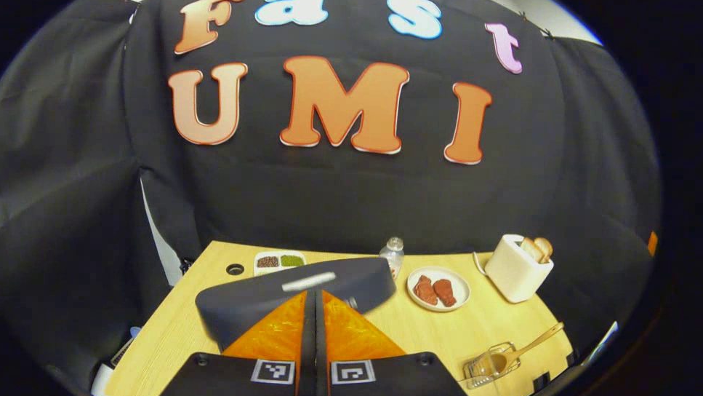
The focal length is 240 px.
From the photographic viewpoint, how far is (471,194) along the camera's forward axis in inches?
29.89

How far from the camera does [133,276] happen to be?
57.5 centimetres

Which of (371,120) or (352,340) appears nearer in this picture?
(352,340)

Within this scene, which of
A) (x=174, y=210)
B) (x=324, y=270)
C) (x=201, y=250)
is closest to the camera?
(x=324, y=270)

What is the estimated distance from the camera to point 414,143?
67.4 centimetres

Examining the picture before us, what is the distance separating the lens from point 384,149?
671 millimetres

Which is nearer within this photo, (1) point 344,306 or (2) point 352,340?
(2) point 352,340

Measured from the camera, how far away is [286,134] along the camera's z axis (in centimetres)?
63.1

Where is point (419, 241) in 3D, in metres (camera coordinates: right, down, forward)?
(0.255, 0.176, 0.816)

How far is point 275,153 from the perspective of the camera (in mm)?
659

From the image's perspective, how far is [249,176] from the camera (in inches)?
27.22

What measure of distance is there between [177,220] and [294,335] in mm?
1006

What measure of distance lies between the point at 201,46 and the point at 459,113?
2.881 ft

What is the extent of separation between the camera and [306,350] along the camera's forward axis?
0.080 meters

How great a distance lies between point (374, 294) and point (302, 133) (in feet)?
1.868

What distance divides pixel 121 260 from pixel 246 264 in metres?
0.541

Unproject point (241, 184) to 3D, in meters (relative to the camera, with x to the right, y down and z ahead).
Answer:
(-0.361, -0.053, 0.706)

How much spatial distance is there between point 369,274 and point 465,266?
0.710 metres

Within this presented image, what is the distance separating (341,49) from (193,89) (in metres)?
0.493

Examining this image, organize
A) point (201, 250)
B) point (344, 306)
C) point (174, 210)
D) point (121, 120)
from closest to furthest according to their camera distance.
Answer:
point (344, 306) < point (121, 120) < point (174, 210) < point (201, 250)

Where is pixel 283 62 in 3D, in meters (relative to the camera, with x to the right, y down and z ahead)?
(-0.176, -0.442, 0.539)

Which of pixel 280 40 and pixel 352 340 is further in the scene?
pixel 280 40

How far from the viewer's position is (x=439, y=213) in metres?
0.779
